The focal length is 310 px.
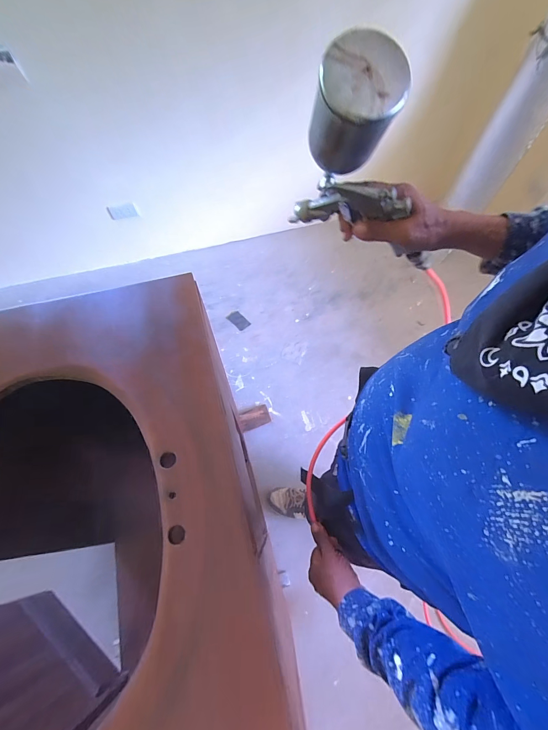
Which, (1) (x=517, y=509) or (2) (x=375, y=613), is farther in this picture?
(2) (x=375, y=613)

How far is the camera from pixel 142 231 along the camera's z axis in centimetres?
181.9

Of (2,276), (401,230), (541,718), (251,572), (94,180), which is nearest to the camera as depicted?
(541,718)

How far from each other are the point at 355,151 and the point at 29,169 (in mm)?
1747

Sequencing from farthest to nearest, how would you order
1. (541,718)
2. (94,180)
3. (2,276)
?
(2,276) > (94,180) > (541,718)

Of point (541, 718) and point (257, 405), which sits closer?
point (541, 718)

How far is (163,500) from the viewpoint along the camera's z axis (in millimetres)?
440

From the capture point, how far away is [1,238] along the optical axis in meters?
1.62

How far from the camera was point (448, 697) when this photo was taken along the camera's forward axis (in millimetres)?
278

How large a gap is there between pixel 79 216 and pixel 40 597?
1.69 metres

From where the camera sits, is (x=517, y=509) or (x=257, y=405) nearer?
(x=517, y=509)

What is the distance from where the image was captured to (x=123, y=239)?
1821mm

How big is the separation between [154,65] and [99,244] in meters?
1.12

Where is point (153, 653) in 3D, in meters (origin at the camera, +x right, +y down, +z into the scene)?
(-0.143, 0.344, 0.369)

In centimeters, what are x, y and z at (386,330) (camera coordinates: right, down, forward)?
(63.5, -19.5, 175.0)

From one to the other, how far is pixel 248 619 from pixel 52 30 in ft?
4.95

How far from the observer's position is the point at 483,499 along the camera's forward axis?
15.5cm

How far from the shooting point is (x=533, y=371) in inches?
5.06

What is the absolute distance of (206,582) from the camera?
0.40m

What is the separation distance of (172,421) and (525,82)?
1974mm

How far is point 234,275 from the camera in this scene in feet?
6.27

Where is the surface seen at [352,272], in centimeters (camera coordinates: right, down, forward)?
(48.1, -56.9, 190.6)

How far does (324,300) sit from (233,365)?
25.88 inches
